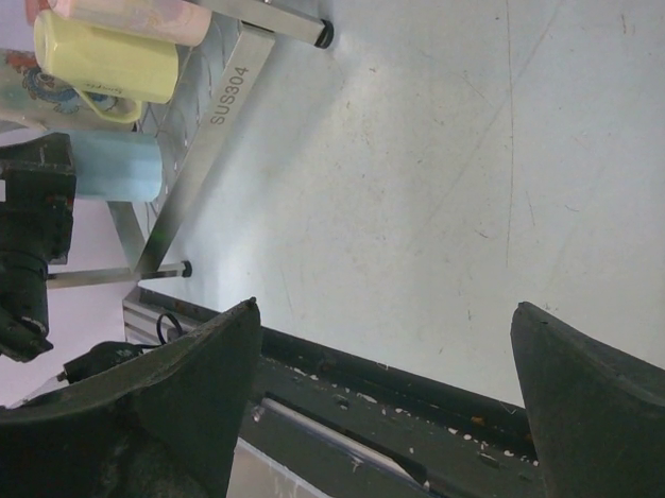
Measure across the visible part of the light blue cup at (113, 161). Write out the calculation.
Actual size ≈ 7.4 cm
Opposite edges: (113, 133), (113, 200)
Apparent size = 200 - 133 = 67 px
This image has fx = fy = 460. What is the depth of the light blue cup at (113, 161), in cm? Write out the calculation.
Depth = focal length × actual size / apparent size = 460 × 7.4 / 67 = 50.8 cm
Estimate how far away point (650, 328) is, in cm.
24.9
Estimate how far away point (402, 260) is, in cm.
36.5
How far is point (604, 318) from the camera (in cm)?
26.5
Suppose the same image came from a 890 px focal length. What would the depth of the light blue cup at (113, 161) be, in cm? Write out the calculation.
Depth = focal length × actual size / apparent size = 890 × 7.4 / 67 = 98.3 cm
